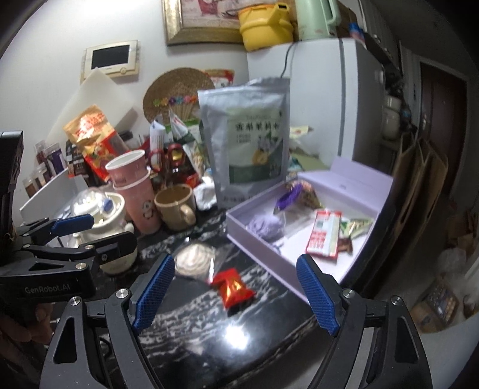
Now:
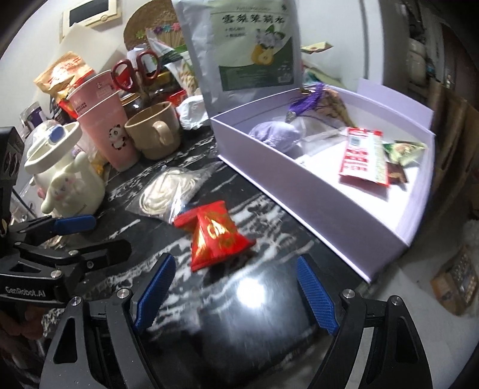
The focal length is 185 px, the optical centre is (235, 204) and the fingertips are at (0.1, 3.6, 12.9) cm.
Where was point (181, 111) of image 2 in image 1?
[197, 194]
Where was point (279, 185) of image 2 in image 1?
[268, 262]
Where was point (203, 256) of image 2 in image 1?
[230, 301]
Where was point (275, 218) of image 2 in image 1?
[266, 278]
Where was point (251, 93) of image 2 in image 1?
[249, 186]
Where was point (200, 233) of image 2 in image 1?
[228, 289]
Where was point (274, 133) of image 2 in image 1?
[266, 226]
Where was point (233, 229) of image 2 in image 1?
[244, 285]
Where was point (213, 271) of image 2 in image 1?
[232, 309]
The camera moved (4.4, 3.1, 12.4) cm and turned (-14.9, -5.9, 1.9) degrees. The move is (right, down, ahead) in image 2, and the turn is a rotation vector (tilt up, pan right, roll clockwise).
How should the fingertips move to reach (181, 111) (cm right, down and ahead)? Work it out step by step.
Match in image 1: (197, 194)
Lens distortion: too large to triangulate
Depth by eye ~ 27.0 cm
Right of the camera ~ -9.0 cm
Down from the camera ~ -15.5 cm
From the fingertips = (right, down, depth) - fingertips = (-9.0, -15.5, 27.0) - (0.1, 3.6, 12.9) = (-9.1, -19.1, 14.1) cm
Between the fingers? no
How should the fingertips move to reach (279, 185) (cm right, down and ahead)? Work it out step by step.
Match in image 1: (268, 262)
Lens distortion: too large to triangulate
Depth by eye ~ 15.7 cm
Right of the camera = (x - centre x) * depth / focal length = (279 - 235) * 15.7 / 185 = 3.7 cm
Down from the camera = (y - centre y) * depth / focal length = (185 - 204) * 15.7 / 185 = -1.6 cm
From the fingertips = (right, down, depth) - fingertips = (3.7, -1.6, 15.7) - (0.1, 3.6, 12.9) = (3.6, -5.2, 2.8) cm
Between the fingers? no
